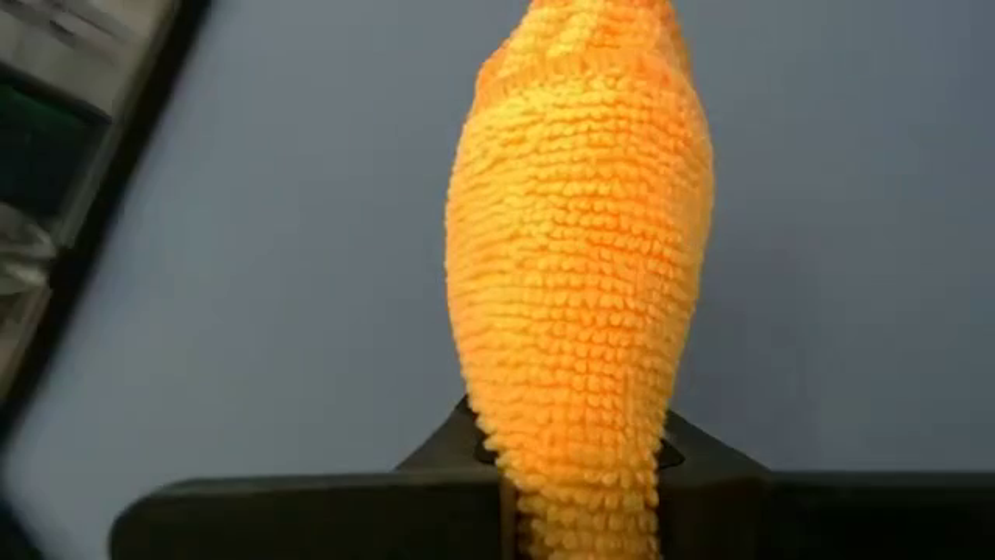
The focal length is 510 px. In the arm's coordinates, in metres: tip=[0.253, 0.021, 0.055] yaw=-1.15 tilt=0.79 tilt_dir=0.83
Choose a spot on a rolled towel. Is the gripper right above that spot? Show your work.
Rolled towel: at (583, 473)
Spot straight below the gripper: (548, 372)
Error right in the picture ≈ 0.017 m
Error up in the picture ≈ -0.021 m
Picture right, in the arm's axes = (cos(yaw), sin(yaw)) = (cos(-1.15), sin(-1.15)) = (0.408, -0.913)
Picture up, in the arm's axes = (-sin(yaw), cos(yaw)) = (0.913, 0.408)
Move = error right × picture right + error up × picture up = 0.017 × (0.408, -0.913) + (-0.021) × (0.913, 0.408) = (-0.012, -0.024) m
New position = tip + move = (0.253, 0.021) + (-0.012, -0.024) = (0.241, -0.003) m
Length of the move = √((-0.012)² + (-0.024)²) = 0.027 m
Lined up (within 0.02 m)? 0.027 ≥ 0.02, so no
